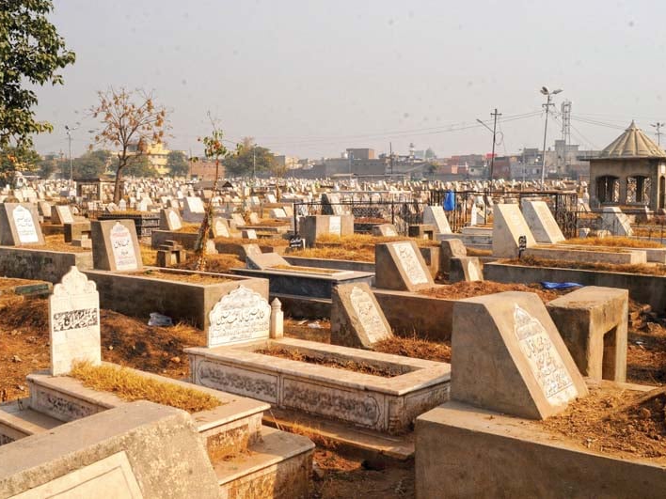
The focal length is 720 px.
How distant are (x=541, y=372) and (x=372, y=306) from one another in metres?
4.36

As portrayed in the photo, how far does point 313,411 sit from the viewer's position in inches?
258

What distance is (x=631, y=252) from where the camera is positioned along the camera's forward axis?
1343 cm

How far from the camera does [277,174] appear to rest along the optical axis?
60.9 m

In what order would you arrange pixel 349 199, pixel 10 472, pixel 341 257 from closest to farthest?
pixel 10 472 → pixel 341 257 → pixel 349 199

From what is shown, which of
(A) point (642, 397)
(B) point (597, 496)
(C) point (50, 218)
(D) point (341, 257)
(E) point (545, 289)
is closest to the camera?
(B) point (597, 496)

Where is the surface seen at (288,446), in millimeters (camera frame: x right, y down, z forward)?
(-333, 1471, 5336)

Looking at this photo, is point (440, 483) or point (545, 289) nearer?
point (440, 483)

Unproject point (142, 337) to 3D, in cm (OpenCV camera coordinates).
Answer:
(-266, 124, 999)

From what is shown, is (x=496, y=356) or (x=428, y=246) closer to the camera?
(x=496, y=356)

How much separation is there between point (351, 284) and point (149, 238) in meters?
15.6

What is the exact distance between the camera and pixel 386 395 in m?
6.08

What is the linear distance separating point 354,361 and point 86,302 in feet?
8.75

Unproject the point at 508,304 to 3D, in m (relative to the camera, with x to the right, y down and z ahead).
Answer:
(1.23, 0.38, 5.04)

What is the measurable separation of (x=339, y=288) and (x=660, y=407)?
16.0ft

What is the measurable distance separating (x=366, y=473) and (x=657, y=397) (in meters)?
2.28

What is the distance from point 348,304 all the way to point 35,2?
21.2 ft

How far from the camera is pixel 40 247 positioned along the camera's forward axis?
52.6ft

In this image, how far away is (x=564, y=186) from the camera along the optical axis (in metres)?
64.2

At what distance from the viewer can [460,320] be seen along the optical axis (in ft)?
16.2

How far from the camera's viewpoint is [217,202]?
40.8 metres

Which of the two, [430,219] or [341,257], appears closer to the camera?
[341,257]

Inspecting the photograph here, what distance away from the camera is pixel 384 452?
5807 millimetres
